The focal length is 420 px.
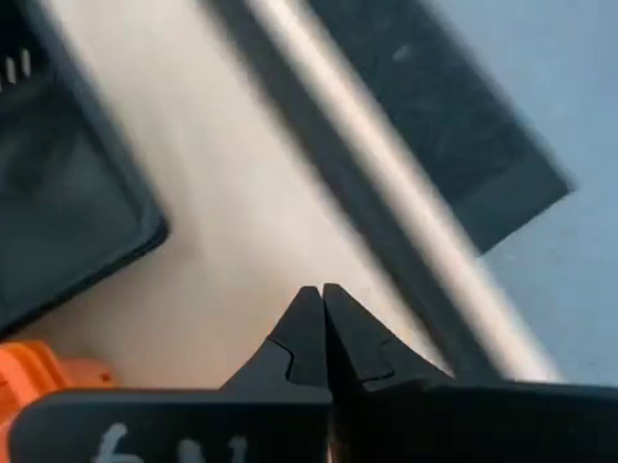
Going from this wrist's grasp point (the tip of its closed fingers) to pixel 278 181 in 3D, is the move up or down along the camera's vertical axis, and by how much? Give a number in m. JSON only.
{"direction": "up", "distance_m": 0.041}

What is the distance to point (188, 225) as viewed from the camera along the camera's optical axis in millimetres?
177

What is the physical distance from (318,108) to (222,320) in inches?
4.57

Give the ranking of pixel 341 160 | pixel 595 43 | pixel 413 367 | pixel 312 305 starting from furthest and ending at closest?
pixel 595 43 → pixel 341 160 → pixel 312 305 → pixel 413 367

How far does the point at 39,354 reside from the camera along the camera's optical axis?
10.8 cm

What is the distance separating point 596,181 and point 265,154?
974 millimetres

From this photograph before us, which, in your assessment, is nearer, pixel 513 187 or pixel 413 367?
pixel 413 367

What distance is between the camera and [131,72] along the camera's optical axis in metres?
0.180

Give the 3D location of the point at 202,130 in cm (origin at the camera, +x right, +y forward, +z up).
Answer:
(-4.8, 18.3, 4.5)

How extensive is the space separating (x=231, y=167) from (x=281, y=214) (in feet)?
0.101

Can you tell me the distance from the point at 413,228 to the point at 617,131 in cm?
98.6

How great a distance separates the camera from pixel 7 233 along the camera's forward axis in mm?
162

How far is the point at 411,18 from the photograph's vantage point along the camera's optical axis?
79.7 cm

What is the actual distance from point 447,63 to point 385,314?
75.3 centimetres

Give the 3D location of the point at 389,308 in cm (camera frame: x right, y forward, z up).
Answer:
(3.5, 18.5, -3.4)

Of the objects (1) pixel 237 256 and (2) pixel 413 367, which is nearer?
(2) pixel 413 367

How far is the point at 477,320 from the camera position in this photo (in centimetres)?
20.7

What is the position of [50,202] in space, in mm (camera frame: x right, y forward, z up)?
(-109, 165, 12)

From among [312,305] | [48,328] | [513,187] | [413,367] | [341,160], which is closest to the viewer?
[413,367]

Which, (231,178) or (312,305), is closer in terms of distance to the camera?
(312,305)

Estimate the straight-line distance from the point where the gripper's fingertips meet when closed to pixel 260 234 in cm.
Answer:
7.7

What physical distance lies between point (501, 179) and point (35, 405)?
84.5cm

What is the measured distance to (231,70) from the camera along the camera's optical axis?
188 millimetres

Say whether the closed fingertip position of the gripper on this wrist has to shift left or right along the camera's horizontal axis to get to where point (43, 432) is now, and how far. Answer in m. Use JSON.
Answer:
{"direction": "left", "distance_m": 0.023}

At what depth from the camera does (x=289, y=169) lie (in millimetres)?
189

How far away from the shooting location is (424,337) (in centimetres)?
18.8

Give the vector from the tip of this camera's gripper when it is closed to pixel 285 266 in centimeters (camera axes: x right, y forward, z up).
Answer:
(-1.2, 7.1, 0.4)
